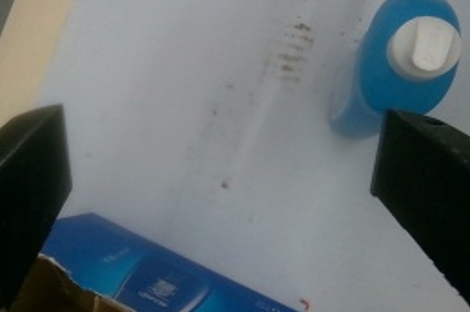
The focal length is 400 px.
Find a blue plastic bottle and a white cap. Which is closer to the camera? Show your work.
Blue plastic bottle: pixel (401, 77), depth: about 22.1 cm
White cap: pixel (425, 42), depth: about 20.0 cm
Comparison: 20.0 < 22.1
Closer to the camera: white cap
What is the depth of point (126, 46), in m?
0.45
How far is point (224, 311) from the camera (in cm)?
31.6
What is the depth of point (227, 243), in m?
0.40
